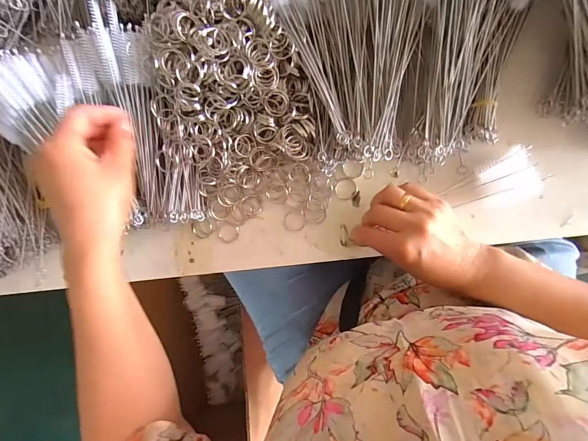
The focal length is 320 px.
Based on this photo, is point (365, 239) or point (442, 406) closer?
point (442, 406)

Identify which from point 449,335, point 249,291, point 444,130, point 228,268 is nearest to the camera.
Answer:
point 449,335

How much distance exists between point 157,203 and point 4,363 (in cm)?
150.3

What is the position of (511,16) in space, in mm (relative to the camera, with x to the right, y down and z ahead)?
(197, -185, 294)

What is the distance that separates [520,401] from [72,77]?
1.520ft

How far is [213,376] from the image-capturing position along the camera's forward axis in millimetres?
1083

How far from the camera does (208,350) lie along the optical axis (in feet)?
3.381

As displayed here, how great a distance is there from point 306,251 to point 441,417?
0.703ft

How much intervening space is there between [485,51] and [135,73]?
34.6 centimetres

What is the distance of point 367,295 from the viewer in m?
0.390

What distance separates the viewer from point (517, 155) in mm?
323

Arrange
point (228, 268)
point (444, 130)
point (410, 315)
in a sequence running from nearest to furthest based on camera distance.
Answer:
1. point (410, 315)
2. point (444, 130)
3. point (228, 268)

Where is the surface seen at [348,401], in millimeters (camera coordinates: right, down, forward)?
(37, 122, 218)

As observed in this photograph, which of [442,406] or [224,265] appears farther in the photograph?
[224,265]

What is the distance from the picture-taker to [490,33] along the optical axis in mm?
297

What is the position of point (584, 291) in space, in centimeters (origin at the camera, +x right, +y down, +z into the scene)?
(24.5, 6.0, 27.3)

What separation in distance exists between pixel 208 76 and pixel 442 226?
270 mm

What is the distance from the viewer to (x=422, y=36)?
0.307 meters

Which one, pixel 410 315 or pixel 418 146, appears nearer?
pixel 410 315

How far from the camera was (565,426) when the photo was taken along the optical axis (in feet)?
0.528

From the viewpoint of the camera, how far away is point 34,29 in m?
0.378

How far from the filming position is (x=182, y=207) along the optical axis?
14.26 inches

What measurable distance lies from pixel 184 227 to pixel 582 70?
0.427 metres
